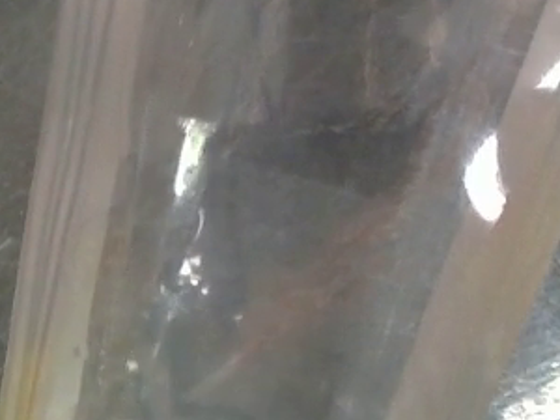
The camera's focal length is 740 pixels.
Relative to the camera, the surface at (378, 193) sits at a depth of 0.138 m.
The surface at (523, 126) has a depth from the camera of 0.130 m.
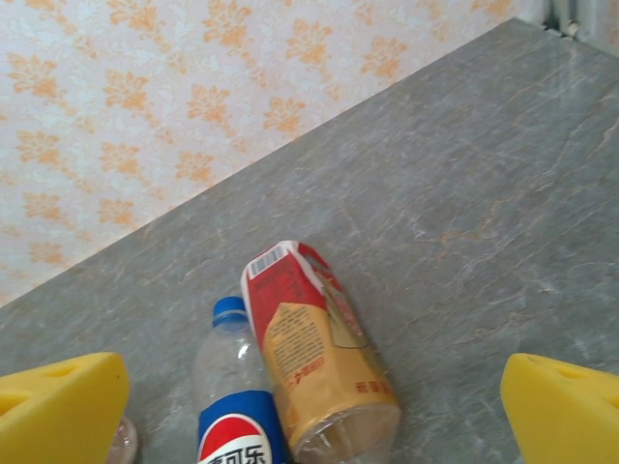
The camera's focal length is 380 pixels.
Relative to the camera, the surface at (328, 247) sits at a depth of 0.353 m.
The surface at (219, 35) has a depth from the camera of 0.418 m.
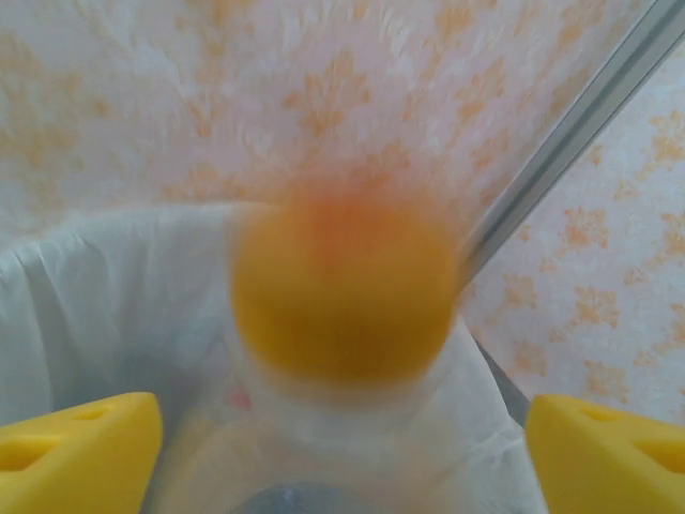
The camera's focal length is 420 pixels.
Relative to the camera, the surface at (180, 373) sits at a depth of 0.327 m.
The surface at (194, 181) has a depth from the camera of 0.222 m.
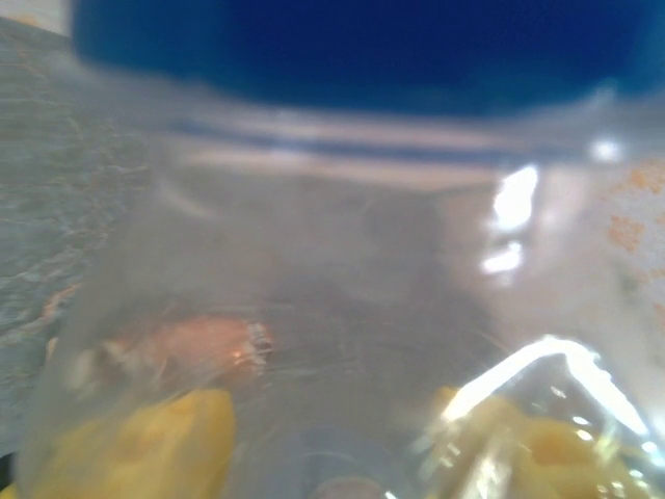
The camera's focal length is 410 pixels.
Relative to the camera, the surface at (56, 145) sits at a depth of 0.360 m.
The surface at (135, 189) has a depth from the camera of 0.391 m.
